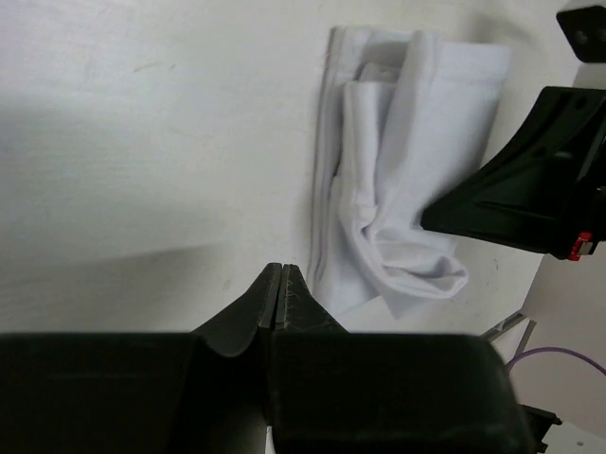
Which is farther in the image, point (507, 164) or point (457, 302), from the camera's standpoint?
point (457, 302)

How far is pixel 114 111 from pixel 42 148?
0.028 metres

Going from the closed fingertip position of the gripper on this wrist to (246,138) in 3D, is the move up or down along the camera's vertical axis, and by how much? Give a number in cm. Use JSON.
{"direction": "up", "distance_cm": 6.2}

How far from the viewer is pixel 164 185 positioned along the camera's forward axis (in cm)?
16.4

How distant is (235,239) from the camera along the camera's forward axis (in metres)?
0.201

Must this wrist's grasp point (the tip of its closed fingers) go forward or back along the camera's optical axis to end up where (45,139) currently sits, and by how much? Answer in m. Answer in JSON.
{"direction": "back", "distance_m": 0.019}

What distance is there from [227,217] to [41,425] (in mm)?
165

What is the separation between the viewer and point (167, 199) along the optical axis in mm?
167

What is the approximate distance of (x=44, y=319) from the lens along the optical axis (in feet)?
0.501

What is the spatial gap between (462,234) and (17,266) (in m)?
0.246

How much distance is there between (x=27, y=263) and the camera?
0.462 ft

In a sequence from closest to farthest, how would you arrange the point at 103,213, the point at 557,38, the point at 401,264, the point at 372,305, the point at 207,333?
1. the point at 207,333
2. the point at 103,213
3. the point at 401,264
4. the point at 372,305
5. the point at 557,38

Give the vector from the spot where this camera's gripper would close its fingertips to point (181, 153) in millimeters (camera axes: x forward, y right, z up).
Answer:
(14, -45, 51)

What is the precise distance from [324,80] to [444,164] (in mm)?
108

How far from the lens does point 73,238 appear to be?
0.486 feet

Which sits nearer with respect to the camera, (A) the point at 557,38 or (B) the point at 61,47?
(B) the point at 61,47

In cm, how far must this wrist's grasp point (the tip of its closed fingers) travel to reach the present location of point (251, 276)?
7.3

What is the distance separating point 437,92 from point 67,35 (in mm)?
192

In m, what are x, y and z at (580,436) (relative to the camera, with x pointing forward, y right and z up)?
(0.432, 0.334, -0.241)

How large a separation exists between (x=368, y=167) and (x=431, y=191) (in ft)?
0.240

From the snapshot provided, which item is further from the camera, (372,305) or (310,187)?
(372,305)

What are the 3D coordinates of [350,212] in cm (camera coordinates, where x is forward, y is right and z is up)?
(20.7, 3.0, 1.0)

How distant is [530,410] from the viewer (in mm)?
484

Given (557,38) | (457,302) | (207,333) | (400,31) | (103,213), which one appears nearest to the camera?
(207,333)

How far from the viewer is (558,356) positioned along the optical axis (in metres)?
0.718

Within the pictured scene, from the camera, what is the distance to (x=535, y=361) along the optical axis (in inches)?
29.57

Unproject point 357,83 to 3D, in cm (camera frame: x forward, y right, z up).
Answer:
(19.2, 3.2, 7.6)
